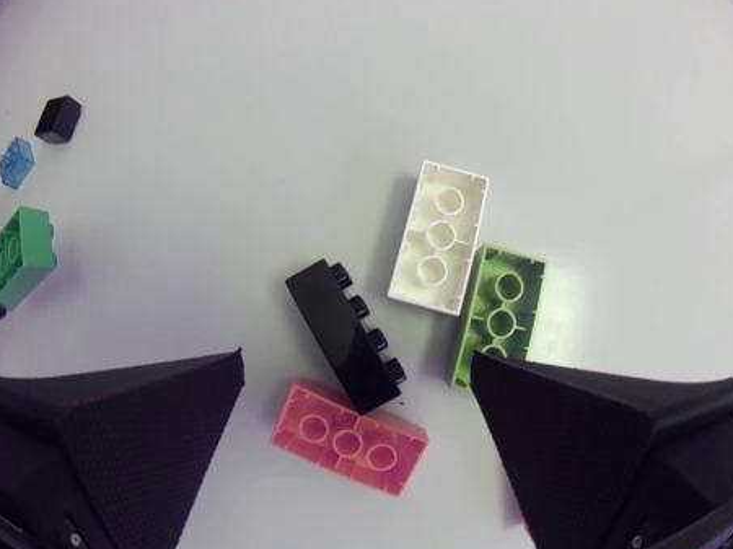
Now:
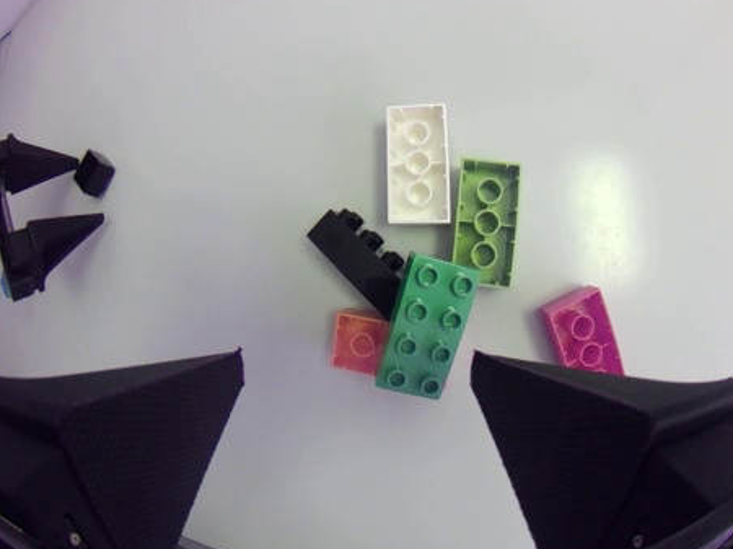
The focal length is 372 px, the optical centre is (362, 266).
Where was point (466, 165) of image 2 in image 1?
[488, 253]
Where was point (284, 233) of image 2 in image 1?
[258, 273]
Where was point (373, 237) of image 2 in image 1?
[362, 305]
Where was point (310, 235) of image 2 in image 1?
[289, 282]
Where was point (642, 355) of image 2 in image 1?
hidden
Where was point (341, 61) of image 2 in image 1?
[377, 95]
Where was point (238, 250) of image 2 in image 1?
[196, 272]
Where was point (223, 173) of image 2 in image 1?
[205, 178]
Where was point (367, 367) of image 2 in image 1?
[314, 453]
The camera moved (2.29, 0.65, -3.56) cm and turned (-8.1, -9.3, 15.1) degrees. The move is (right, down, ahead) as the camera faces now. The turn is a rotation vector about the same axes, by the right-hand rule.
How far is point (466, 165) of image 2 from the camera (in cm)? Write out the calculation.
In image 1: (488, 253)
Lens distortion: small
Corrected for the turn = (488, 253) rotated by (8.1, 9.3, -15.1) degrees = (547, 153)
Parallax in x = 547 - 466 = 81 px
Pixels from centre = 547 - 362 = 185 px
Depth = (focal length * move right - pixels from centre * move ahead) / parallax = (372 * 2.29 - 185 * (-3.56)) / 81 = (851.88 - (-658.6)) / 81 = 1510.48 / 81 = 18.6 cm
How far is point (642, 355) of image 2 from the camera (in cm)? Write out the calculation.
In image 1: hidden, so can't triangulate
Depth by eye ~ 16.9 cm
